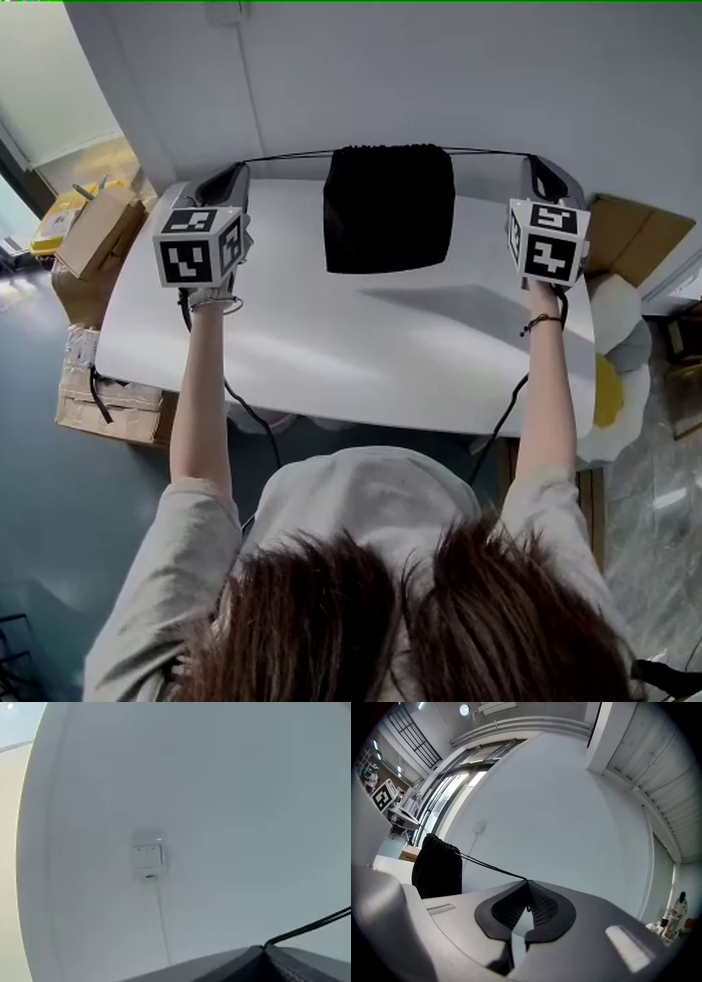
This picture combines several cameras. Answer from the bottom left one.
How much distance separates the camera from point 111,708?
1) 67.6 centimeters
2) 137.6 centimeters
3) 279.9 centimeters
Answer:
1)
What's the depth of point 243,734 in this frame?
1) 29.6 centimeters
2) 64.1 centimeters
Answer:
2)
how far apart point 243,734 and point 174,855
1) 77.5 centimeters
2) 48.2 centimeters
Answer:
2)
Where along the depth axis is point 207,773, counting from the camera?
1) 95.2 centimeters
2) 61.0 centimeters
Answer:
2)
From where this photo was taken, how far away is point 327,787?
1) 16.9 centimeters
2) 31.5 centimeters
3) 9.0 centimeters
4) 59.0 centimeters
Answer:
4)
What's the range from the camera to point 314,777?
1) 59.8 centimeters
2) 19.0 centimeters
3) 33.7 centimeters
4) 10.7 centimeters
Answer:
1)
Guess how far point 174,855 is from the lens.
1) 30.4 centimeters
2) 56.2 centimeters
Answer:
2)
